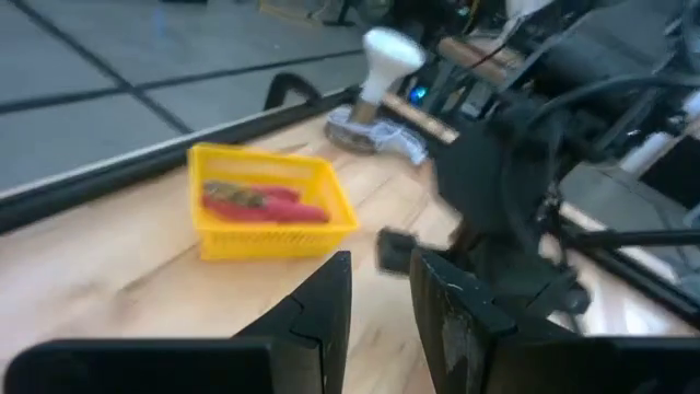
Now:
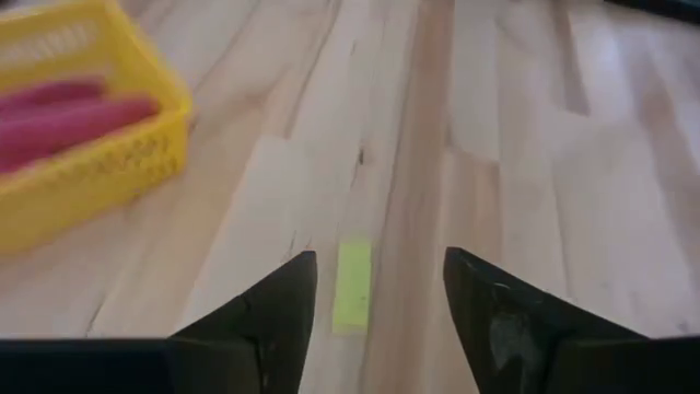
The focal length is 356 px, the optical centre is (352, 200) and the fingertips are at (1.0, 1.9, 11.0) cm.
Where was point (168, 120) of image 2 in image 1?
[342, 229]
